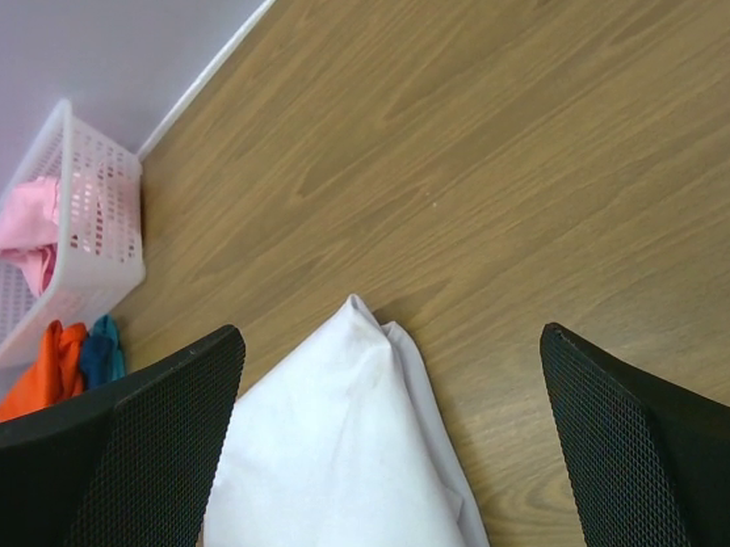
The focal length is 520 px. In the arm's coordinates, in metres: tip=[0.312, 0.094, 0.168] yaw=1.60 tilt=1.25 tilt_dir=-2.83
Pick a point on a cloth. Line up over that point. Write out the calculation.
Cloth: pixel (340, 484)
Where the gripper would land: (597, 368)
Error right in the image ~ -0.153 m
Error up in the image ~ -0.062 m
Image right, in the arm's axes = (cos(yaw), sin(yaw)) = (cos(1.60), sin(1.60)) = (-0.029, 1.000)
Image up, in the arm's axes = (-sin(yaw), cos(yaw)) = (-1.000, -0.029)
Move = error right * image right + error up * image up = -0.153 * (-0.029, 1.000) + (-0.062) * (-1.000, -0.029) = (0.066, -0.151) m
New position = tip + move = (0.312, 0.094) + (0.066, -0.151) = (0.378, -0.057) m
Length of the move = sqrt(0.066**2 + (-0.151)**2) = 0.165 m
Lined up to begin with (within 0.02 m)? 0.165 >= 0.02, so no
